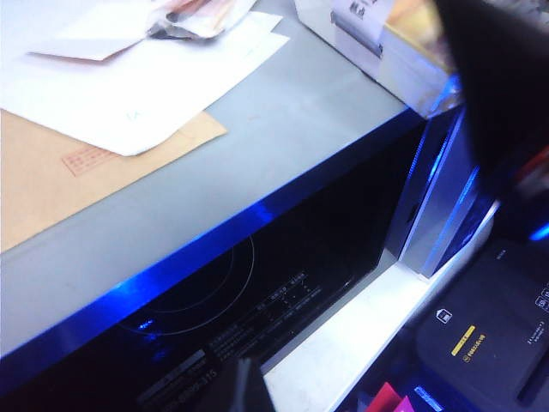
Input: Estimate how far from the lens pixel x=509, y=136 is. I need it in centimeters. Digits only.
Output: 14
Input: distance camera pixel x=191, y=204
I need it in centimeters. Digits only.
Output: 16
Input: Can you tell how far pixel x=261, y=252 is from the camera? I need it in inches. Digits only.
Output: 16
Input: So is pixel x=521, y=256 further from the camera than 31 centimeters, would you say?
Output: yes
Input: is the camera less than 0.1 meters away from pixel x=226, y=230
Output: no
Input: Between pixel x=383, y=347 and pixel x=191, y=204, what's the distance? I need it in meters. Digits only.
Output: 0.30
